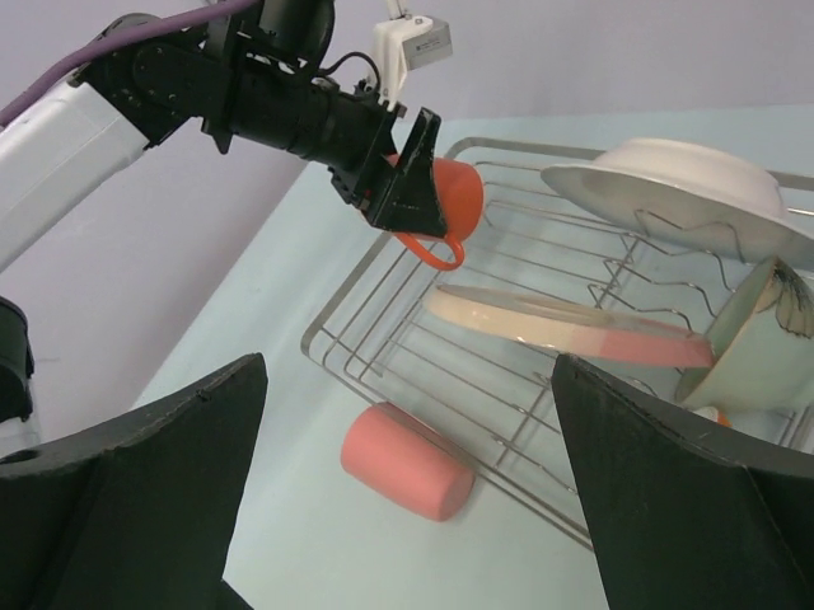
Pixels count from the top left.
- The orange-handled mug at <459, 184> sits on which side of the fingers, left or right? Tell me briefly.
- Right.
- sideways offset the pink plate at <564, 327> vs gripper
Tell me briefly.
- Around 83mm to the right.
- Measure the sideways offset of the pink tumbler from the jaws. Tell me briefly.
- 22mm to the left, more or less.
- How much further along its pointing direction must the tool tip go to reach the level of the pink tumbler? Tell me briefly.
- 87mm forward.
